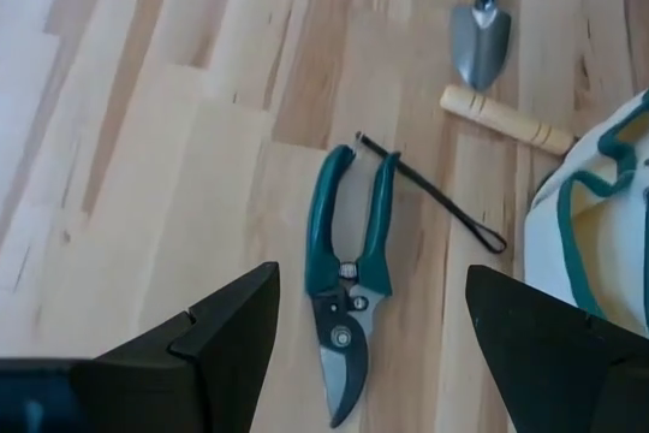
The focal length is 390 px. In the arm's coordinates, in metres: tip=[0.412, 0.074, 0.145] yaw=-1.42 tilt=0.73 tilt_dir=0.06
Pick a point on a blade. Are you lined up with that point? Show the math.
Blade: at (480, 28)
Going straight down, the gripper lands at: (342, 330)
Error right in the picture: about 0.106 m
Error up in the picture: about 0.223 m
Picture right, in the arm's axes = (cos(yaw), sin(yaw)) = (cos(-1.42), sin(-1.42)) = (0.150, -0.989)
Picture up, in the arm's axes = (-sin(yaw), cos(yaw)) = (0.989, 0.150)
Move = error right * picture right + error up * picture up = 0.106 * (0.150, -0.989) + 0.223 * (0.989, 0.150) = (0.236, -0.071) m
Goal = tip + move = (0.412, 0.074) + (0.236, -0.071) = (0.648, 0.003) m
Length of the move = sqrt(0.236^2 + (-0.071)^2) = 0.246 m
Lined up (within 0.02 m)? 0.246 >= 0.02, so no
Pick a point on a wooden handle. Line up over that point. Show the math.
Wooden handle: at (462, 101)
Going straight down, the gripper lands at: (342, 330)
Error right in the picture: about 0.082 m
Error up in the picture: about 0.151 m
Picture right, in the arm's axes = (cos(yaw), sin(yaw)) = (cos(-1.42), sin(-1.42)) = (0.150, -0.989)
Picture up, in the arm's axes = (-sin(yaw), cos(yaw)) = (0.989, 0.150)
Move = error right * picture right + error up * picture up = 0.082 * (0.150, -0.989) + 0.151 * (0.989, 0.150) = (0.162, -0.058) m
Goal = tip + move = (0.412, 0.074) + (0.162, -0.058) = (0.574, 0.016) m
Length of the move = sqrt(0.162^2 + (-0.058)^2) = 0.172 m
Lined up already (within 0.02 m)? 0.172 >= 0.02, so no
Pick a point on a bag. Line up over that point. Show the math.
Bag: at (624, 220)
Going straight down, the gripper lands at: (342, 330)
Error right in the picture: about 0.107 m
Error up in the picture: about 0.034 m
Picture right, in the arm's axes = (cos(yaw), sin(yaw)) = (cos(-1.42), sin(-1.42)) = (0.150, -0.989)
Picture up, in the arm's axes = (-sin(yaw), cos(yaw)) = (0.989, 0.150)
Move = error right * picture right + error up * picture up = 0.107 * (0.150, -0.989) + 0.034 * (0.989, 0.150) = (0.050, -0.101) m
Goal = tip + move = (0.412, 0.074) + (0.050, -0.101) = (0.462, -0.027) m
Length of the move = sqrt(0.050^2 + (-0.101)^2) = 0.113 m
Lined up already (within 0.02 m)? 0.113 >= 0.02, so no
